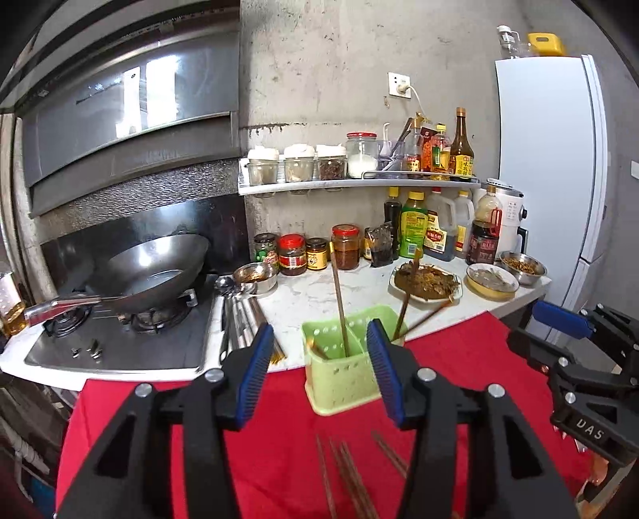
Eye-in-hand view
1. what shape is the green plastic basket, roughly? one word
Rectangular
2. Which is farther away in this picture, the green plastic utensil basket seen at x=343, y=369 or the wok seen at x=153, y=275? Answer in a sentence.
In terms of distance to the camera, between the green plastic utensil basket seen at x=343, y=369 and the wok seen at x=153, y=275 the larger belongs to the wok.
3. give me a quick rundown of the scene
It's a kitchen counter with a pan on a gas hob at the left, jars and bottles on and below a wall shelf, and a white fridge at the right. In front, a green basket holding chopsticks sits near a red cloth with more chopsticks on it. Black gripper jaws with blue tips reach in from the bottom and right.
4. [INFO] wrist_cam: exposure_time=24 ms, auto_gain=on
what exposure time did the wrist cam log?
The wrist cam logged an exposure time of 24 ms.
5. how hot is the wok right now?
Can't tell from a photo.
